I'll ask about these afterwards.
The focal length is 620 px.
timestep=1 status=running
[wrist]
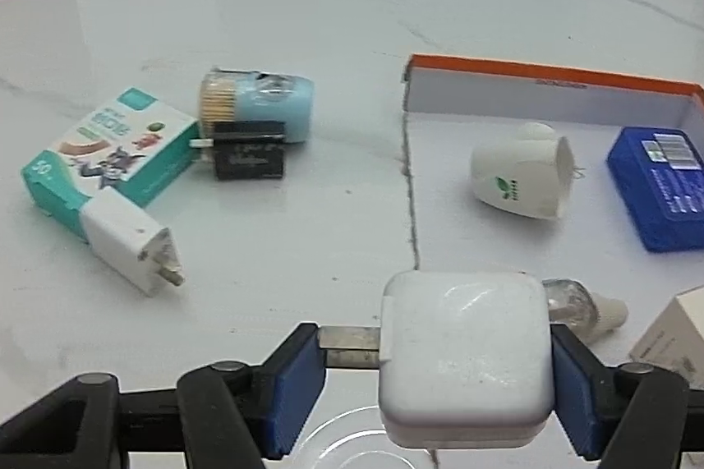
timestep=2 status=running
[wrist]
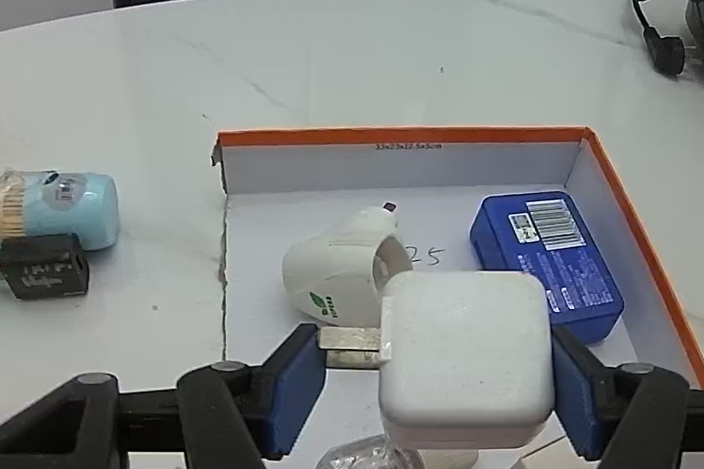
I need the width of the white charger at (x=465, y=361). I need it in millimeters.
36

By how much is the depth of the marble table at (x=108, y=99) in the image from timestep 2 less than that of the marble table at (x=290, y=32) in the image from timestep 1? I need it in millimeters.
90

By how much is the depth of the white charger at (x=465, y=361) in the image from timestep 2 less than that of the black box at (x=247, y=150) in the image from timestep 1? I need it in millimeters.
229

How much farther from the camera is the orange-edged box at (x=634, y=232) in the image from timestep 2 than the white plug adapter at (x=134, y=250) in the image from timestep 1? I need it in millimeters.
52

